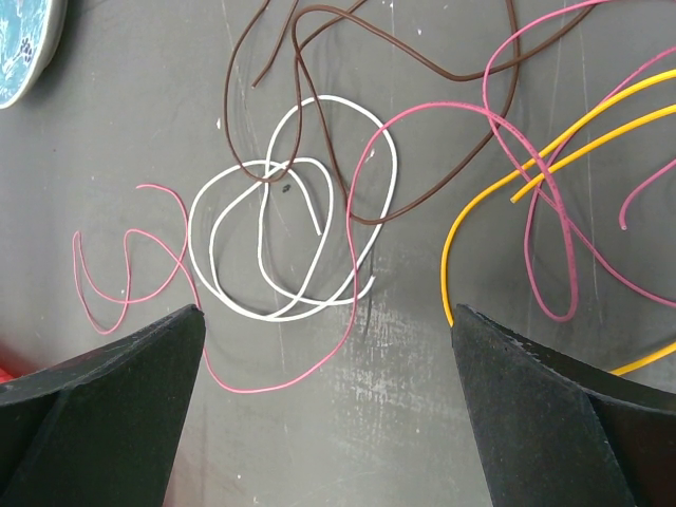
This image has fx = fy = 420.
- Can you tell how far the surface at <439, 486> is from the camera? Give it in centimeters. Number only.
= 16.9
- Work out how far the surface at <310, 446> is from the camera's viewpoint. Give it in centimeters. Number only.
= 21.0
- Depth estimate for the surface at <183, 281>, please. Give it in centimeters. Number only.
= 27.3
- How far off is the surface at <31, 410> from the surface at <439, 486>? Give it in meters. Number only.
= 0.155
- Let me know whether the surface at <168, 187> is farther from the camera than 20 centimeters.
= Yes
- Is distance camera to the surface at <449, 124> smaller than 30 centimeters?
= Yes
